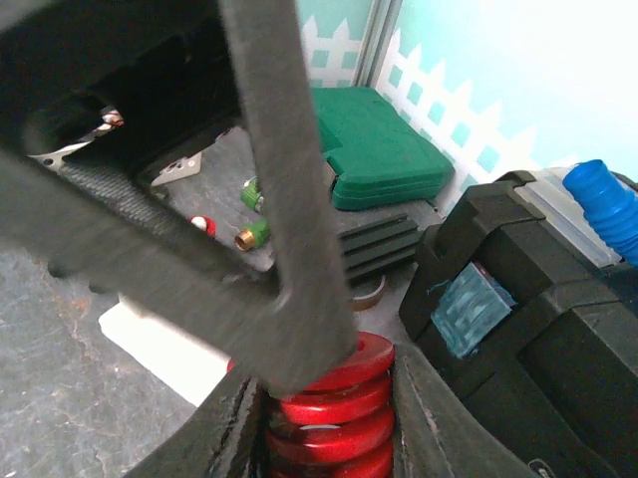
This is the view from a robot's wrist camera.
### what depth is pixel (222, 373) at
12.4 inches

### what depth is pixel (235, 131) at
23.2 inches

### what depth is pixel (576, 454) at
9.1 inches

